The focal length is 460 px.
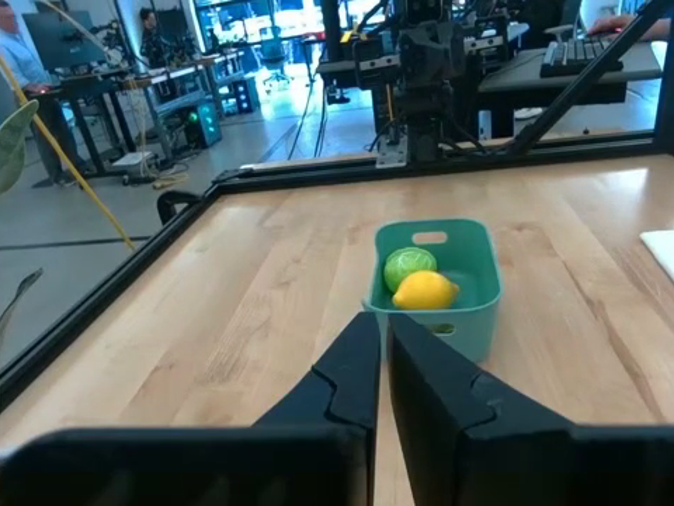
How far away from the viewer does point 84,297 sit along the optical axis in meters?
0.504

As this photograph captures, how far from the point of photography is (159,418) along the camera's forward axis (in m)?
0.341

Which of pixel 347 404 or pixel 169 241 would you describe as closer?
pixel 347 404

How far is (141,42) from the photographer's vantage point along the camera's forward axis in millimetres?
4100

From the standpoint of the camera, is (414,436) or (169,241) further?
(169,241)

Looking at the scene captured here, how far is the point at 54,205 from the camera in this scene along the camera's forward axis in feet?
13.321

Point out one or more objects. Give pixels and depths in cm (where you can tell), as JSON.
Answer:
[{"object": "green ball", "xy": [409, 264], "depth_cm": 40.6}, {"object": "tupperware", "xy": [478, 293]}]

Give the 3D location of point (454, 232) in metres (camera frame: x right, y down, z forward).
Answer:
(0.112, -0.019, 0.434)

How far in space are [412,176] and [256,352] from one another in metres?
0.453

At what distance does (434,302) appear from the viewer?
37.0 cm

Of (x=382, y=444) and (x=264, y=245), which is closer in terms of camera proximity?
(x=382, y=444)

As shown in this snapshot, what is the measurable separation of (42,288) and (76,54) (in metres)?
2.364

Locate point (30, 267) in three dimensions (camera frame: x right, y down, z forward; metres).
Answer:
(-1.967, 0.096, 2.916)

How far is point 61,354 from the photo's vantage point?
1.426ft

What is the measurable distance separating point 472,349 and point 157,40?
467.2cm

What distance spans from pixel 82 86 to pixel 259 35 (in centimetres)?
170.0

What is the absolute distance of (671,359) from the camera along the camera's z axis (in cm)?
31.5

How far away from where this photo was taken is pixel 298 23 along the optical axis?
446.5 centimetres
